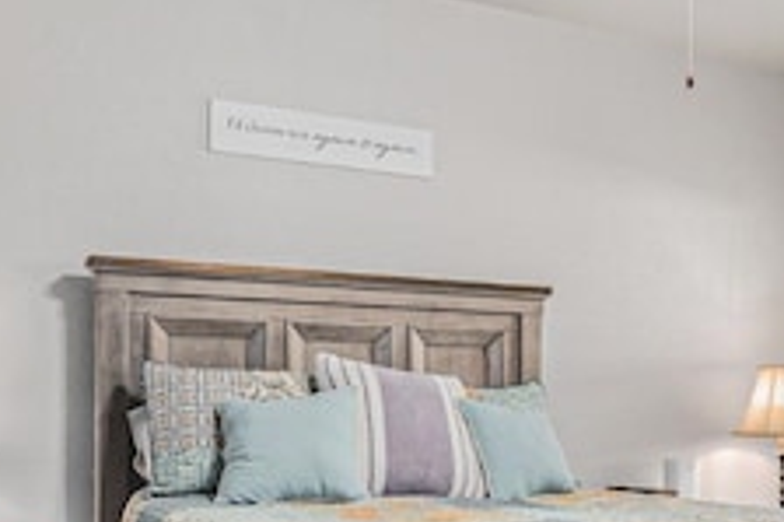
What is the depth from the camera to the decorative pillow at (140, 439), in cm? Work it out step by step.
Edge pixels: (137, 405), (145, 484)
True size across the view ≈ 23.9 cm
Apparent size = √((145 - 137)² + (484 - 405)²) = 79 px
Focal length ≈ 1110 px
Distance = focal length · true size / apparent size = 1110 · 23.9 / 79 = 335.8 cm
